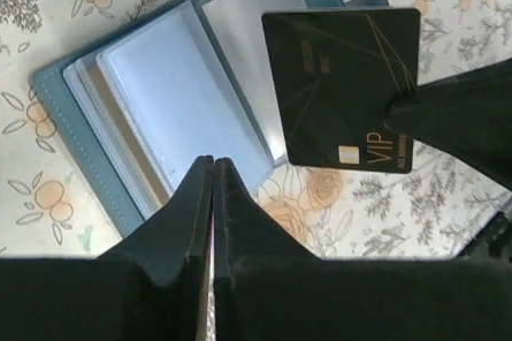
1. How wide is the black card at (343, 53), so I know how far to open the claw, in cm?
5.2
